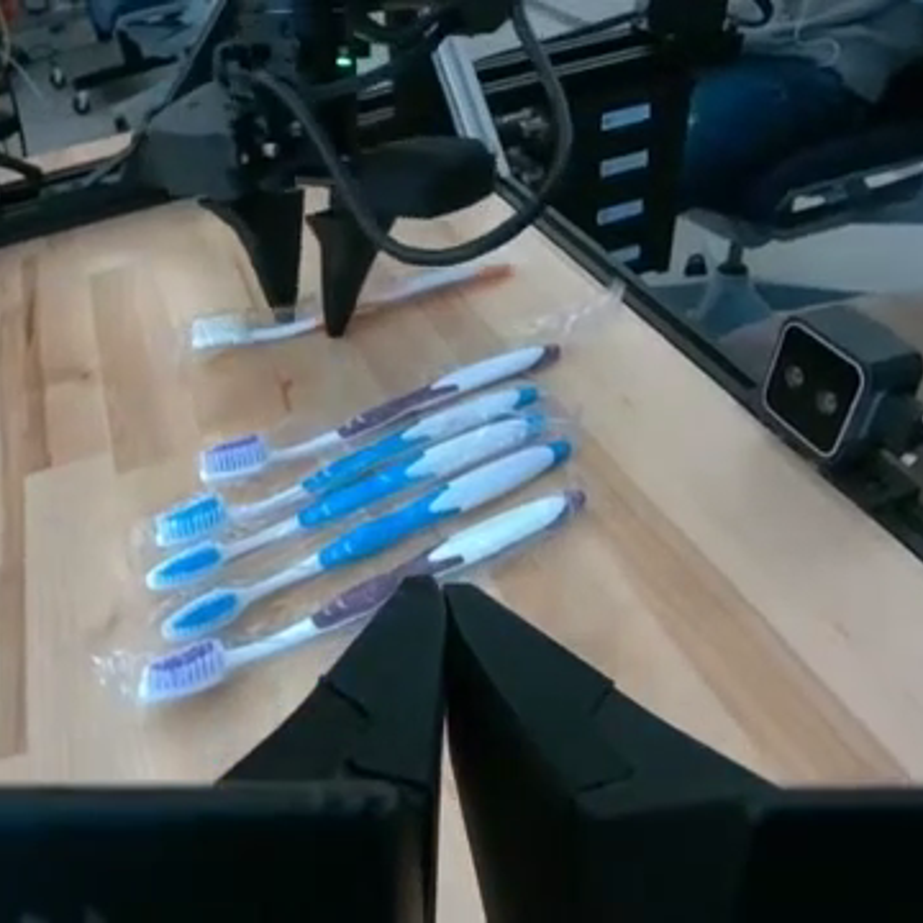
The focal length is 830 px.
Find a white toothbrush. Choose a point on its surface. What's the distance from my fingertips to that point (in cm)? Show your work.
Where the fingertips would meet: at (440, 615), depth ≈ 11.0 cm
White toothbrush: at (188, 670), depth ≈ 30.5 cm
Forward = object depth - fingertip depth = 30.5 - 11.0 = 19.5 cm
Right of the fingertips ≈ -7.5 cm
Down from the fingertips ≈ 5.5 cm
Total distance = √(forward² + right² + down²) = √(19.5² + (-7.5)² + 5.5²) = 21.6 cm
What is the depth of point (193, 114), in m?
0.378
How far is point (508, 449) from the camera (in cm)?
38.6
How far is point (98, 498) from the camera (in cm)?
38.7
